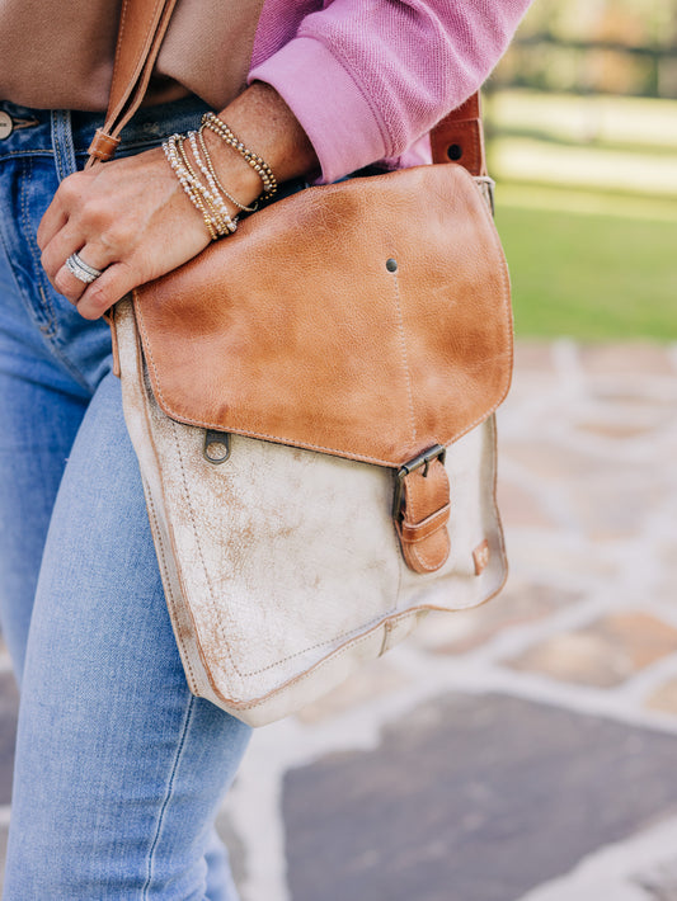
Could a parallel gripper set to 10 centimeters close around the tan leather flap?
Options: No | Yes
No
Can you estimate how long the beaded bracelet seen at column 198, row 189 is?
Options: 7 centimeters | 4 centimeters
7 centimeters
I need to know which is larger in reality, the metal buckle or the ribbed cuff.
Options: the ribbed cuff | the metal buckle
the ribbed cuff
